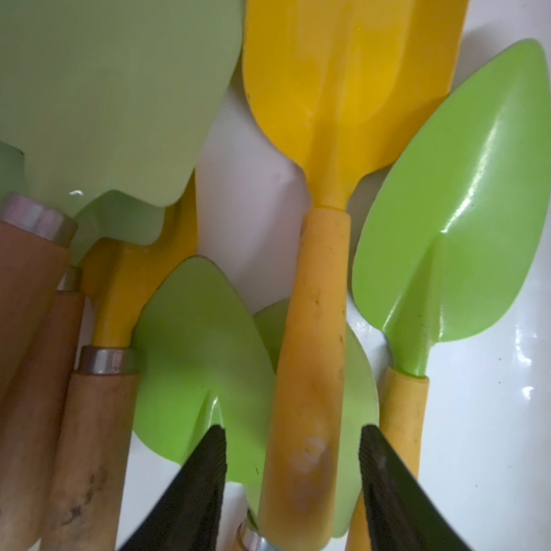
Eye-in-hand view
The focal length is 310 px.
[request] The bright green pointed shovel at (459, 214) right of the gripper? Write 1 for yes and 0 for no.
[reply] 1
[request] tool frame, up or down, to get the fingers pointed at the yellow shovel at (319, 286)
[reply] up
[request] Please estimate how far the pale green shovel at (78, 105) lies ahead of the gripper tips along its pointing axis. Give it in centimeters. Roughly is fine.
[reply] 3 centimeters
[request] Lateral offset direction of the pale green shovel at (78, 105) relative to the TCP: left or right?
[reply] left
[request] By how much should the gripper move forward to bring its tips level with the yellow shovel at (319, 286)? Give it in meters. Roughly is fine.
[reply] 0.02 meters
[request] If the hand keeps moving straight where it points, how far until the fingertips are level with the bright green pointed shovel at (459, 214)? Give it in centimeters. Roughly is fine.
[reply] 4 centimeters
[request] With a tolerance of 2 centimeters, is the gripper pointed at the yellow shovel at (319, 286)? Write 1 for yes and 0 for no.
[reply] 0
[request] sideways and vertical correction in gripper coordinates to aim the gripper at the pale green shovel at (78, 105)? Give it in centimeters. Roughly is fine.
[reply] 6 centimeters to the left, 9 centimeters up
